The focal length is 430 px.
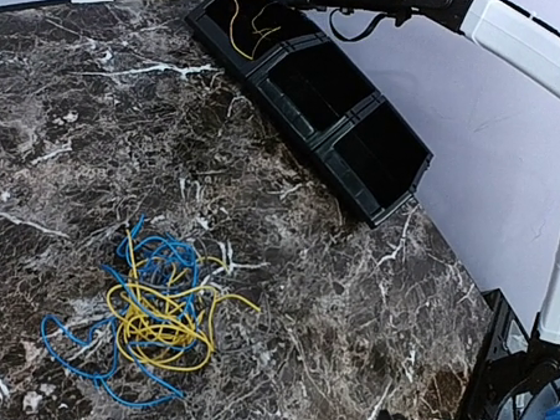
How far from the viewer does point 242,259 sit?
40.7 cm

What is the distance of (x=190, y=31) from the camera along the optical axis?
544mm

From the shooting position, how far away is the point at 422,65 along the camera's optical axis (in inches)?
26.34

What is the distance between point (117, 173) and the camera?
367 millimetres

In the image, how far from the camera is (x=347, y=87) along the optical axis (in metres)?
0.615

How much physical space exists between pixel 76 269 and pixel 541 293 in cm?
75.7

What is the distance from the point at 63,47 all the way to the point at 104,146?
139 millimetres

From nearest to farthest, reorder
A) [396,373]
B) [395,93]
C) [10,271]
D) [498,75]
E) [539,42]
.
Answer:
[10,271] → [539,42] → [396,373] → [498,75] → [395,93]

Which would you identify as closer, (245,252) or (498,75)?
(245,252)

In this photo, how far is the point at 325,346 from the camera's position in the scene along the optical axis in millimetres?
413

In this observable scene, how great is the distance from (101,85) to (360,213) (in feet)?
1.092

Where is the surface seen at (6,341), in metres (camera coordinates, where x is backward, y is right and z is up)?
(-0.242, -0.188, -0.091)

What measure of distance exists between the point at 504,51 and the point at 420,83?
0.309 m

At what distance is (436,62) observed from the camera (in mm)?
653

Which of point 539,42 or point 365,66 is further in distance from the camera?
point 365,66

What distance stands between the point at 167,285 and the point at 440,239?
48.2 cm

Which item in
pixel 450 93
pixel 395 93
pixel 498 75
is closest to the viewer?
pixel 498 75

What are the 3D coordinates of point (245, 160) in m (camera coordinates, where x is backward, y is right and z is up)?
(-0.478, -0.039, 0.055)

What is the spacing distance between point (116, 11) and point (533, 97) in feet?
2.050

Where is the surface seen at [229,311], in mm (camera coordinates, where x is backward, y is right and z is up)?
(-368, -45, -89)

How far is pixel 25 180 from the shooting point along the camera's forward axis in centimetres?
30.8

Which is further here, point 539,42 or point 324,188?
point 324,188

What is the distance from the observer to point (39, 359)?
0.251m
